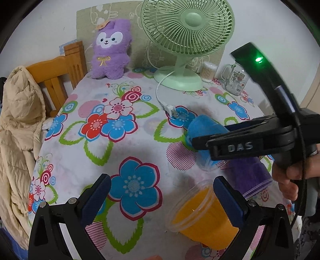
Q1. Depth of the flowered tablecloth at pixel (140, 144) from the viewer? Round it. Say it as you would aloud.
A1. Twenty-one centimetres.

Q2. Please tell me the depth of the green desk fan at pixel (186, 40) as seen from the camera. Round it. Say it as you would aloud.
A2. Twenty centimetres.

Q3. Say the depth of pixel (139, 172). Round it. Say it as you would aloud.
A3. Eighteen centimetres.

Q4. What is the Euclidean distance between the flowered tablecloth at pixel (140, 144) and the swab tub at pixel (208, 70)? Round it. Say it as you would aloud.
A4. Thirty-eight centimetres.

